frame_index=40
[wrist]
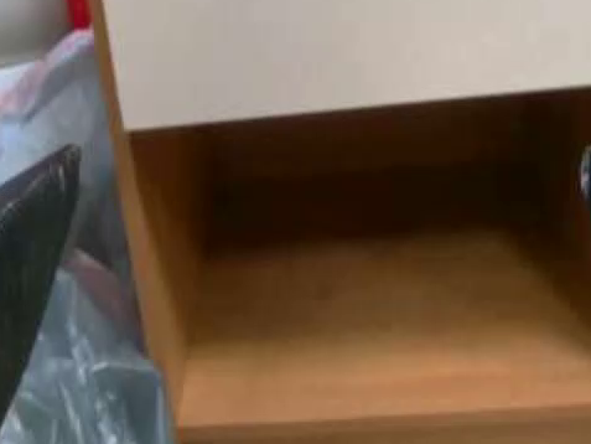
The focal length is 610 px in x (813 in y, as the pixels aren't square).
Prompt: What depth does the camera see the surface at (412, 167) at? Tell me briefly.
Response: Looks like 73.4 cm.

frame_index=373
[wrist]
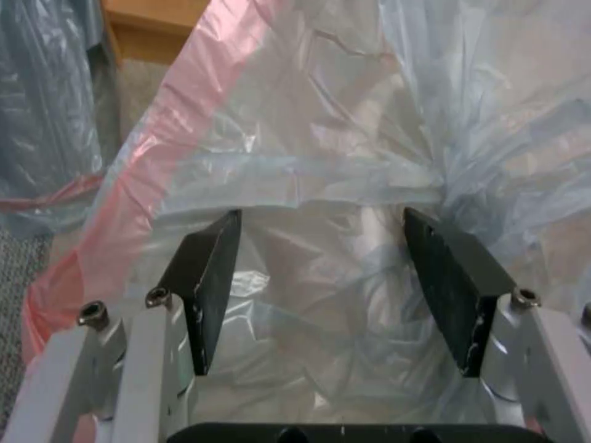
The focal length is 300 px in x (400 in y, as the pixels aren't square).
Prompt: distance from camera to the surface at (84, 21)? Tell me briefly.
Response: It's about 32.9 cm away.

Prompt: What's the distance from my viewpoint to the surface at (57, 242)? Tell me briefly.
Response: Around 33.5 cm.

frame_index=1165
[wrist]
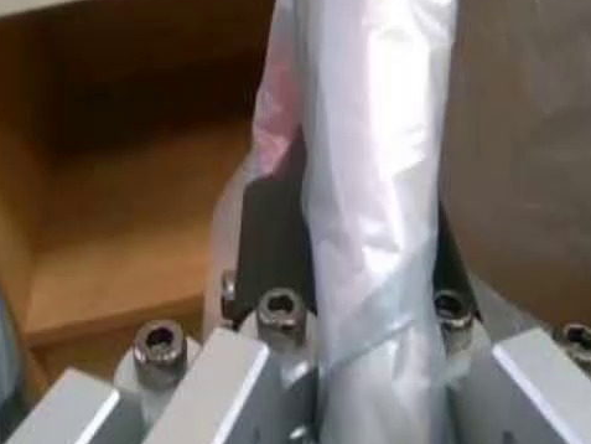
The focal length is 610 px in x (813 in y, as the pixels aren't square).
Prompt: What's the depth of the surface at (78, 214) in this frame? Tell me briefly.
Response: 56.1 cm, roughly.

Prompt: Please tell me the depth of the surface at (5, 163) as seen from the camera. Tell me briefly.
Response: Looks like 47.4 cm.

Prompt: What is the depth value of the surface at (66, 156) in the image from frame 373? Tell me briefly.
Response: Around 31.3 cm.

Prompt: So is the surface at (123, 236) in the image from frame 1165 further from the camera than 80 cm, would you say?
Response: no

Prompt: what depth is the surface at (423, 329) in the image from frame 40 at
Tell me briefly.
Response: 55.3 cm, roughly.

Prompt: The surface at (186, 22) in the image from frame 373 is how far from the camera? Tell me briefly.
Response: About 39.5 cm from the camera.

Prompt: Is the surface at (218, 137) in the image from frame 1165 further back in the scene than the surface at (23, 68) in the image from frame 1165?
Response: yes

